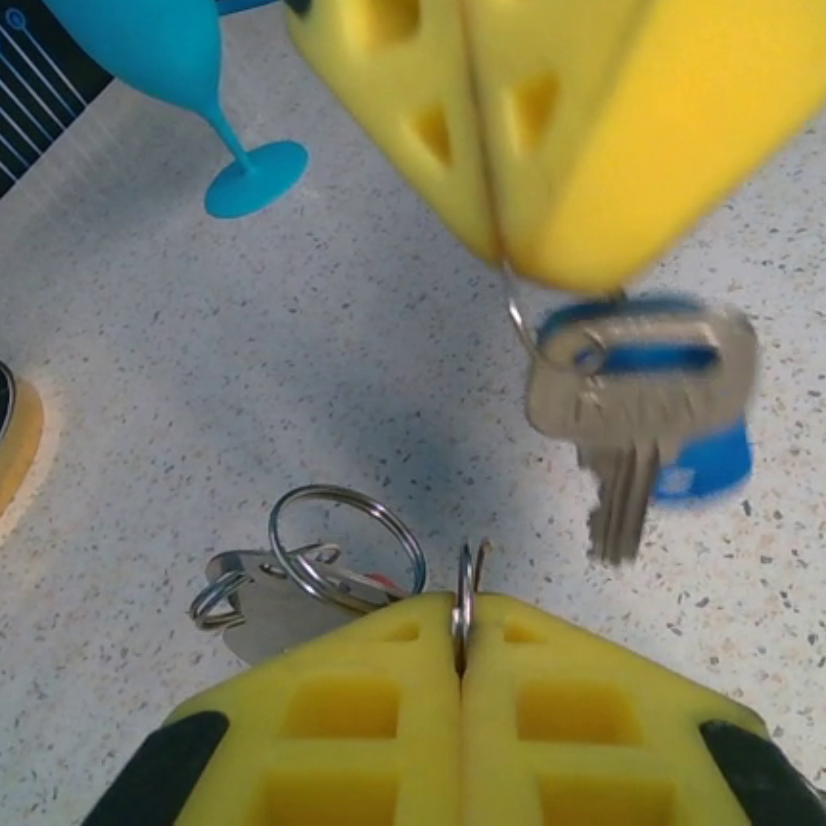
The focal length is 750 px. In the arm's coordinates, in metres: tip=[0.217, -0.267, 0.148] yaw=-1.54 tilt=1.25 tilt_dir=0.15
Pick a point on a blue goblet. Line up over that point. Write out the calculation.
Blue goblet: at (156, 22)
Going straight down, the gripper lands: below the image
Offset right in the image ≈ -0.167 m
Offset up in the image ≈ 0.341 m
Image right, in the arm's axes = (cos(yaw), sin(yaw)) = (cos(-1.54), sin(-1.54)) = (0.031, -1.000)
Image up, in the arm's axes = (-sin(yaw), cos(yaw)) = (1.000, 0.031)
Move = offset right × image right + offset up × image up = -0.167 × (0.031, -1.000) + 0.341 × (1.000, 0.031) = (0.336, 0.178) m
Goal = tip + move = (0.217, -0.267) + (0.336, 0.178) = (0.553, -0.089) m
Length of the move = √(0.336² + 0.178²) = 0.380 m
Already lined up (within 0.02 m)? 0.380 ≥ 0.02, so no
